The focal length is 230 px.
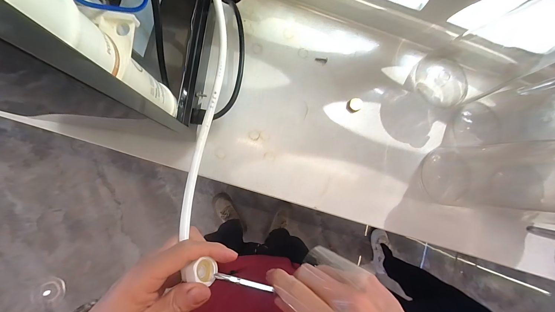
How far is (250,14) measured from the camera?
423 mm

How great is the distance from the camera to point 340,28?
17.16 inches

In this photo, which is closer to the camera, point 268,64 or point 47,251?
point 268,64

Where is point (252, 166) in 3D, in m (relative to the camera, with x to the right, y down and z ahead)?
(-0.044, 0.018, 0.411)

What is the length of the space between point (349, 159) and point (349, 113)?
8.5cm

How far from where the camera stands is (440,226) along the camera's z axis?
0.429 m

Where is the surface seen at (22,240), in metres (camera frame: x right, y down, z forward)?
(-1.357, 0.451, 1.242)

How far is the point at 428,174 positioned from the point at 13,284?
1.955 meters

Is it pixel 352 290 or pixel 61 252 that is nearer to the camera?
pixel 352 290

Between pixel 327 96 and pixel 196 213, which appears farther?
pixel 196 213

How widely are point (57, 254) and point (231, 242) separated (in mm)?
1097

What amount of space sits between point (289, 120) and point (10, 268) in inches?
69.41

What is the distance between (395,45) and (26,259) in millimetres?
1890

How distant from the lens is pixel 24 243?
124.9cm

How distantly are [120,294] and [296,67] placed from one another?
1.291ft

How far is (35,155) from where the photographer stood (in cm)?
127.1

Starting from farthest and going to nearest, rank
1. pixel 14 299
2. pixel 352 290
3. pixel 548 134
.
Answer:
1. pixel 14 299
2. pixel 548 134
3. pixel 352 290

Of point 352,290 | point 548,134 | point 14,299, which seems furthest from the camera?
point 14,299

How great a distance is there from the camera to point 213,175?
0.397 meters

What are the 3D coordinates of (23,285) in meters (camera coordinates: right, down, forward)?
(-1.334, 0.682, 1.229)

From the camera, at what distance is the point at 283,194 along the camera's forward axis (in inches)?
16.23

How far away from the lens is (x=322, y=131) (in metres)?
0.425

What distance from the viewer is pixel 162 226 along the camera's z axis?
1321 mm
